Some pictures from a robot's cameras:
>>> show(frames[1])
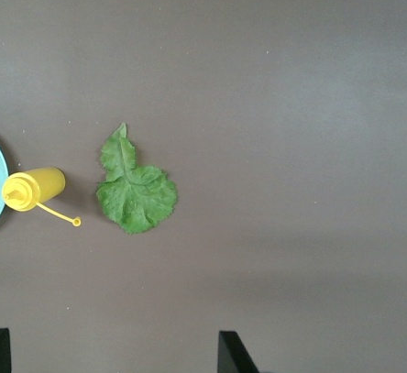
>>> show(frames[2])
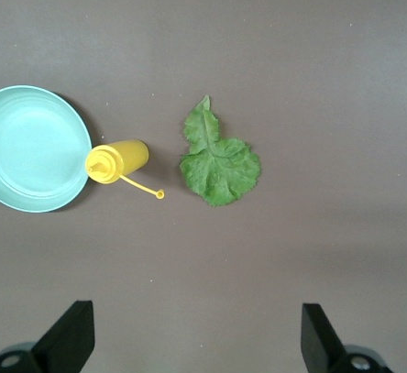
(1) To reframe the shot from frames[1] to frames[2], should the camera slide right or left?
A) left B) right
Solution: A
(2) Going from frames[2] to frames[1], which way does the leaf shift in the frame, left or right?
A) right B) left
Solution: B
